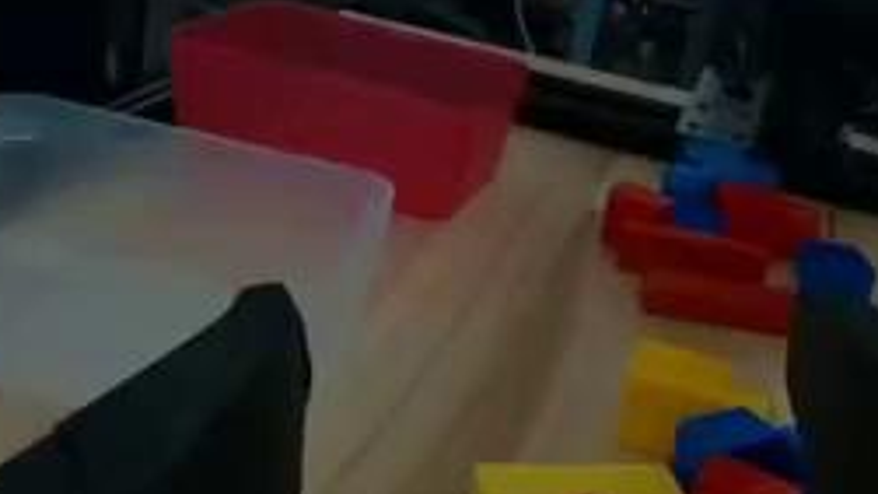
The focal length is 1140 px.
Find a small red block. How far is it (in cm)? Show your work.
Location: (655, 247)
Endpoints: (624, 246), (771, 259)
Apparent size = √((771 - 624)² + (259 - 246)²) = 148 px
Physical size ≈ 7.6 cm
Depth = focal length · physical size / apparent size = 1140 · 7.6 / 148 = 58.5 cm
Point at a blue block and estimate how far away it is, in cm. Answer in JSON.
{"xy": [820, 261], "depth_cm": 58.4}
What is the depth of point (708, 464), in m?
0.387
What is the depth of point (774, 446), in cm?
40.5
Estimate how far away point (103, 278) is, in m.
0.380
